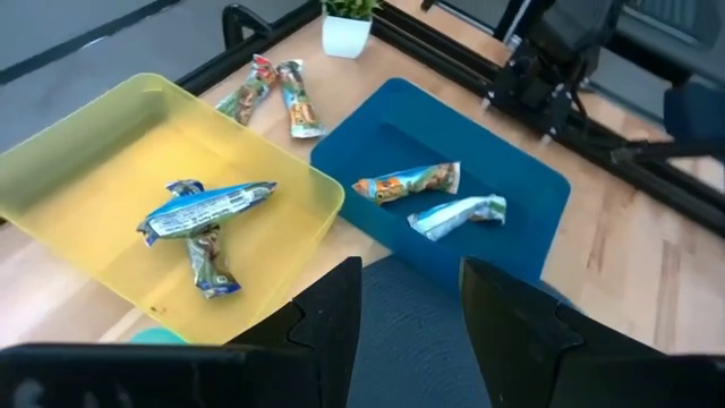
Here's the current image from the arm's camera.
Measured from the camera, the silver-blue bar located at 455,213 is 0.417 m away.
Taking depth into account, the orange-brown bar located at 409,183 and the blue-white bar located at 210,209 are 0.216 m apart.
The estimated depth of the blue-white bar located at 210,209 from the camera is 0.351 m.
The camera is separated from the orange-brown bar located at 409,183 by 0.425 m.
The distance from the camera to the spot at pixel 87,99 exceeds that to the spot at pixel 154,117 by 1.053 m.
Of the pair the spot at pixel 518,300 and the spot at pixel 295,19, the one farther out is the spot at pixel 295,19.
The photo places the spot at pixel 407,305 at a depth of 0.377 m.
